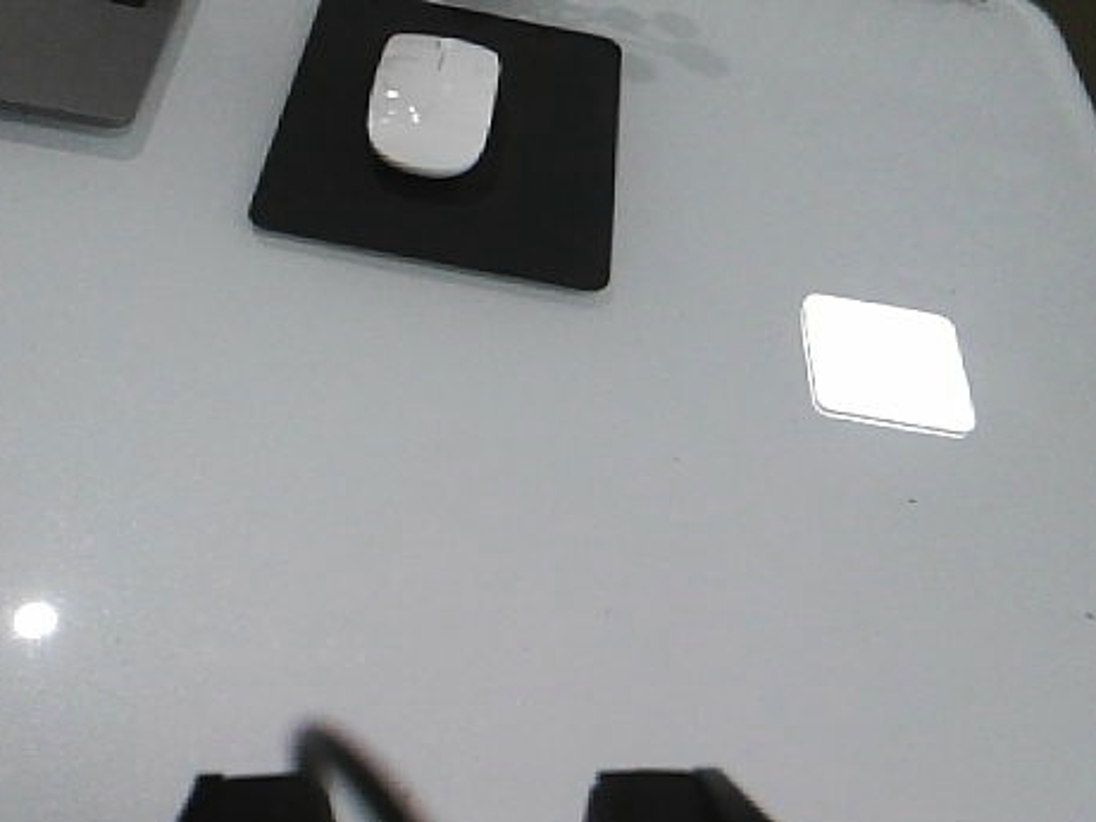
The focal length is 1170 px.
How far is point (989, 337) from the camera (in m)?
0.547
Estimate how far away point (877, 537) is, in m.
0.465
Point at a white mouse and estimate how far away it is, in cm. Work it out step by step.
Position in the image: (437, 82)
Endpoints: (370, 96), (492, 115)
Size in the image = √((492 - 370)² + (115 - 96)²) = 123 px
Physical size ≈ 5.8 cm
Depth = focal length × physical size / size in the image = 1170 × 5.8 / 123 = 55.2 cm
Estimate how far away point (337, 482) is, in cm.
44.3
